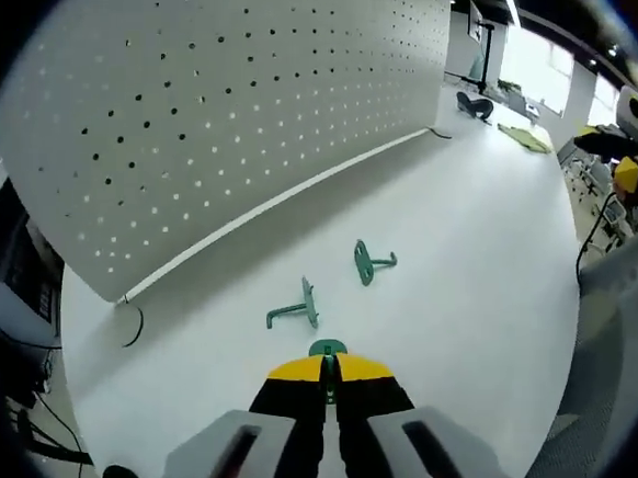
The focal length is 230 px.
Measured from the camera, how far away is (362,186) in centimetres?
31.2

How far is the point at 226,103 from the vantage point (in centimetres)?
17.3

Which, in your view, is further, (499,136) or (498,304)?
(499,136)

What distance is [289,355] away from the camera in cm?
16.6

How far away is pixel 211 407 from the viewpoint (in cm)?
13.3

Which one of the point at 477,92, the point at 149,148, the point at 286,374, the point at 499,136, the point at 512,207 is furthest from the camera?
the point at 477,92

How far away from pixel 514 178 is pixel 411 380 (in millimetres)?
478

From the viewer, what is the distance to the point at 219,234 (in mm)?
259

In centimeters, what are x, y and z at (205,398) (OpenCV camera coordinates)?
(-9.3, 12.7, 13.8)

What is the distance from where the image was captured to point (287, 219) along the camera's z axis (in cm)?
27.0

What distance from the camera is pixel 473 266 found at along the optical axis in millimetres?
216

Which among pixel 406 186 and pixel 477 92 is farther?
pixel 477 92

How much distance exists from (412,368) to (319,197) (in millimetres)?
225

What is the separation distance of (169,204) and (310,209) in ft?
0.54

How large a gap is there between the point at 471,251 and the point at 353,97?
250 mm

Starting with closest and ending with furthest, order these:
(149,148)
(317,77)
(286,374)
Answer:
(286,374)
(149,148)
(317,77)

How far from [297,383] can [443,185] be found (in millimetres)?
346

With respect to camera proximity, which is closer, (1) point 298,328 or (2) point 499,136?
(1) point 298,328

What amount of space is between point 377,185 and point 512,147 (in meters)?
0.59

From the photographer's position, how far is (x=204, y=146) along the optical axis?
0.603 ft

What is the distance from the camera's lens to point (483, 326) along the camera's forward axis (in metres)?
0.17

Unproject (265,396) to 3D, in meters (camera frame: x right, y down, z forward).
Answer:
(-0.019, 0.054, 0.065)

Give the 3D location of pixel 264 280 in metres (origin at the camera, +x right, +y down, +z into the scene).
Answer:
(-0.052, 0.039, 0.216)
